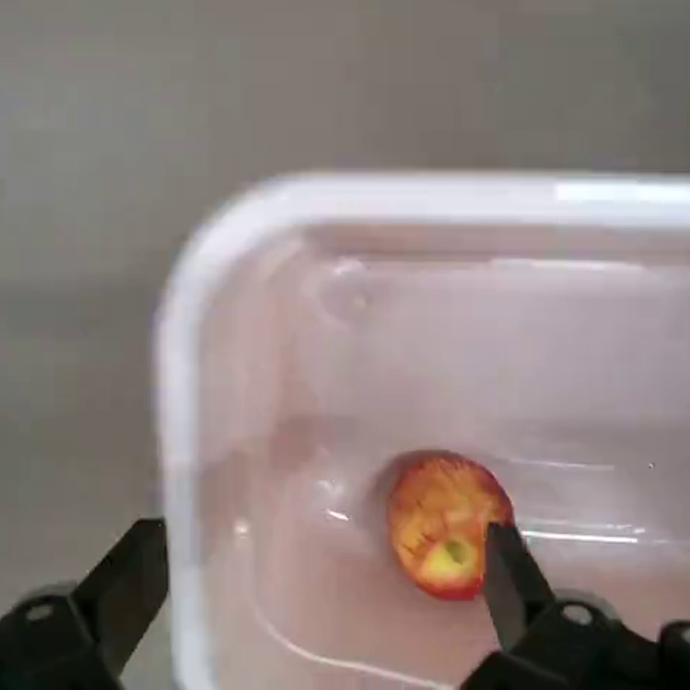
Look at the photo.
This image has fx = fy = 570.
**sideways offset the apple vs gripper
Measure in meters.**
Right 0.047 m.

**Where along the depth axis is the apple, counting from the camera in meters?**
Approx. 0.282 m.

